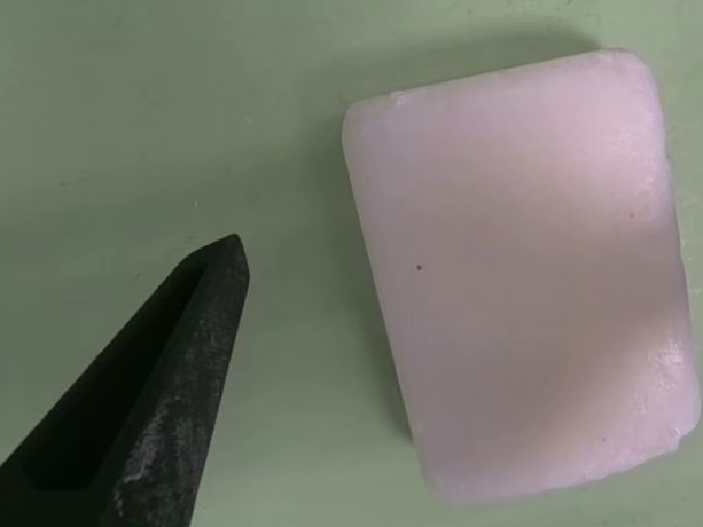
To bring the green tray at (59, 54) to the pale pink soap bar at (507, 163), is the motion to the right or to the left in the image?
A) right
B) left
A
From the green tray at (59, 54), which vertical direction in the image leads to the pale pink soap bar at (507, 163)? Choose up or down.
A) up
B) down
B
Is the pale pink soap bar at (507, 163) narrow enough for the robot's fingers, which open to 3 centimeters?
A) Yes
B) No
B
